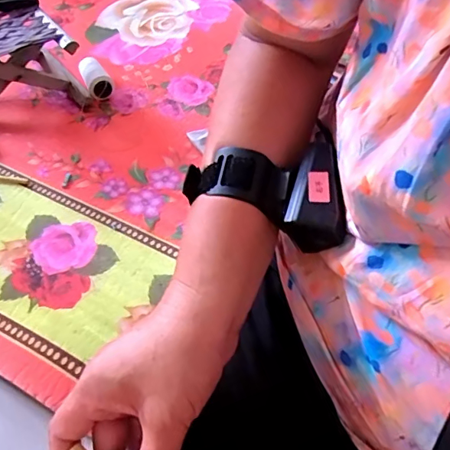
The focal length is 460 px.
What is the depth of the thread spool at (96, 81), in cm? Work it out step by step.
Edge pixels: (85, 57), (108, 99)
True size ≈ 10.2 cm
Size in pixels = sqrt((108 - 85)^2 + (99 - 57)^2) = 48 px
Depth = focal length * true size / size in pixels = 460 * 10.2 / 48 = 97.8 cm
